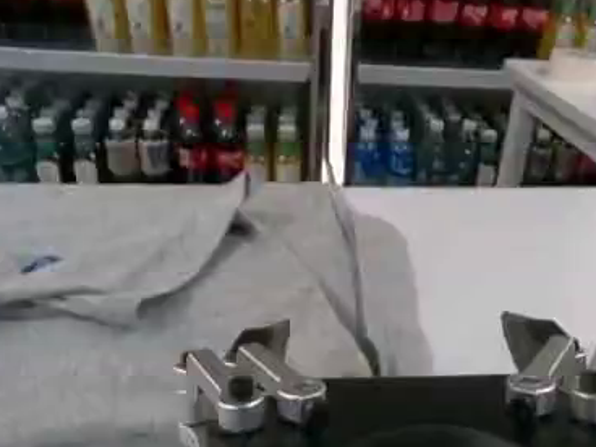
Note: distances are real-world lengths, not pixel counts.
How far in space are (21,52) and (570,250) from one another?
108.6 cm

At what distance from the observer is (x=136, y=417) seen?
25.6 cm

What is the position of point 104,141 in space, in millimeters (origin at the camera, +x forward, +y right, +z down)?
(1249, -415, -179)

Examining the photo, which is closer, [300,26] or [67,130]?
[300,26]

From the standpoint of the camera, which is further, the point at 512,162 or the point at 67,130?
the point at 67,130

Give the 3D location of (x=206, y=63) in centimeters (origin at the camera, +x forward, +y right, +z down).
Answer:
(112.5, -18.0, -32.3)

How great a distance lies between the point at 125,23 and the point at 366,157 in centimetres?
56.5

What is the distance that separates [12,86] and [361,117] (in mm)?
814

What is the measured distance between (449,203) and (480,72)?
818mm

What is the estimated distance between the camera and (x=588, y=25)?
44.03 inches

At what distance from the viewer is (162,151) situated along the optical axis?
1224mm

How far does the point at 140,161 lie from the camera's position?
1.24 meters

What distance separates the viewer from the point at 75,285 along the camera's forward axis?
33.4cm

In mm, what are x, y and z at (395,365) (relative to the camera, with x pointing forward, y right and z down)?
(280, 52, 75)

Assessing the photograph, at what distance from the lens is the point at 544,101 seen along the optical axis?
836mm

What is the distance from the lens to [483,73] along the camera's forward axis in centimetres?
114.5

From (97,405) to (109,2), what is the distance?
1015 mm

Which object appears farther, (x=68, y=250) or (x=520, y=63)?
(x=520, y=63)

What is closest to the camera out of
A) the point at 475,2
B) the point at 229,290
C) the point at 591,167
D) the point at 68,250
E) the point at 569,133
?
the point at 229,290

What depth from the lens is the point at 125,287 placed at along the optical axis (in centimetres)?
33.5

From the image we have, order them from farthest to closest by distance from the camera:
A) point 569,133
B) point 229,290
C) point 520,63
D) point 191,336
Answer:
1. point 520,63
2. point 569,133
3. point 229,290
4. point 191,336

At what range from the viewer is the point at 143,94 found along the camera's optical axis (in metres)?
1.37

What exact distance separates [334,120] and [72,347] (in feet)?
2.81
